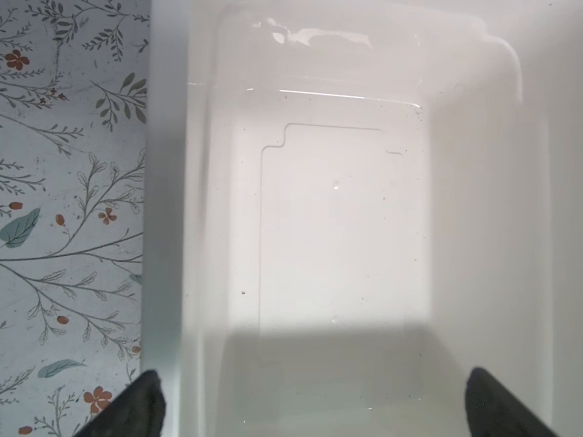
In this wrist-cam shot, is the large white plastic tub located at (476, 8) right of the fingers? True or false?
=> true
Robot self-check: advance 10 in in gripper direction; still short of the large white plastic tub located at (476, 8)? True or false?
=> false
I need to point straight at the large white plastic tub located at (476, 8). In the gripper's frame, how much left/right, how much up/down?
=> right by 4.0 in, then up by 3.7 in
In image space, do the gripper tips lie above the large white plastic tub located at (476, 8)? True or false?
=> false
